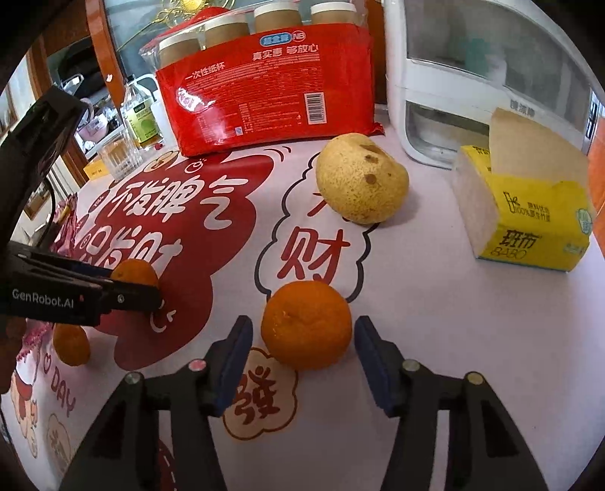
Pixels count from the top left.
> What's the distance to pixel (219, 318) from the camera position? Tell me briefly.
It's roughly 5.6 inches from the lens.
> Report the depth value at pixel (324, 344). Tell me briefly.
Approximately 3.7 inches.
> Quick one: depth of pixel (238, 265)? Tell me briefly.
Pixel (238, 265) sits about 6.5 inches away.
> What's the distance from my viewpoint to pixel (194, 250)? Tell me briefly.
Around 7.1 inches.
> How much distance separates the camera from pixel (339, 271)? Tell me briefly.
About 5.9 inches from the camera.
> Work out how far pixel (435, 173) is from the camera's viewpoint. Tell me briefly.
Around 8.0 inches.
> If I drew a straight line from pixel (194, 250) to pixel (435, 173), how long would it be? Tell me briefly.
roughly 9.8 inches
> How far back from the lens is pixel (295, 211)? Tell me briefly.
About 7.5 inches from the camera.
